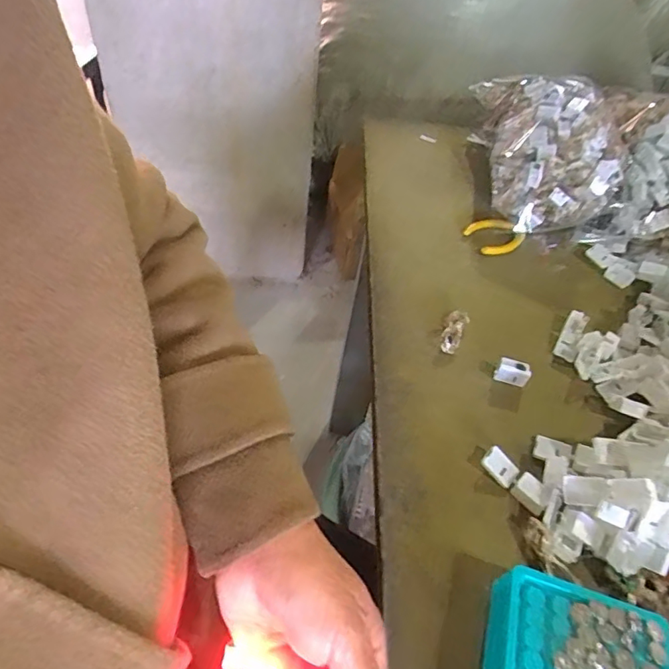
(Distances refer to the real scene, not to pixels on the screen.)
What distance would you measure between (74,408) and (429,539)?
0.258 meters

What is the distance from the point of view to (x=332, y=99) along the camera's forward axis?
129.0 centimetres

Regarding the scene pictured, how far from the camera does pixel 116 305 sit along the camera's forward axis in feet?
0.592

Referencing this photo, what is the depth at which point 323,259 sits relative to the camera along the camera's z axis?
1.539 meters

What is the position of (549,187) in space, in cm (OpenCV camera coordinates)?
(22.2, -15.2, 53.0)

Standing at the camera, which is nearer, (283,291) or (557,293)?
(557,293)

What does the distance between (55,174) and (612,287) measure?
52.8 cm

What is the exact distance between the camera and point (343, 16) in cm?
129.4

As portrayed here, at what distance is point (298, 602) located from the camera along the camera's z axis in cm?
24.3

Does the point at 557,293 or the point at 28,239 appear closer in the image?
the point at 28,239

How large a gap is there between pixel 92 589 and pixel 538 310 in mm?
444

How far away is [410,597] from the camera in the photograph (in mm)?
325

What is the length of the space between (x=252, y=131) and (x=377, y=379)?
830 millimetres

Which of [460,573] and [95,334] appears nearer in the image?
[95,334]

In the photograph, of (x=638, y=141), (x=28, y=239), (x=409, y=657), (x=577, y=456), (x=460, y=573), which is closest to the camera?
(x=28, y=239)

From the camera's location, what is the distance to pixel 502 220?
0.554 m

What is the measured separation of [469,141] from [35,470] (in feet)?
2.196

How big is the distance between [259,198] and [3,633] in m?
1.137

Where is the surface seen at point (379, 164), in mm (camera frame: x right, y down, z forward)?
(56, -211, 636)

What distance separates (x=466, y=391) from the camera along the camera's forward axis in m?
0.432

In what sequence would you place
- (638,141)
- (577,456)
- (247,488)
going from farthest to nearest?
(638,141)
(577,456)
(247,488)

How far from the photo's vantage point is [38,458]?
0.173m

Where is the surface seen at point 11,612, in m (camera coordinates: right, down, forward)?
(-0.102, 0.088, 0.162)
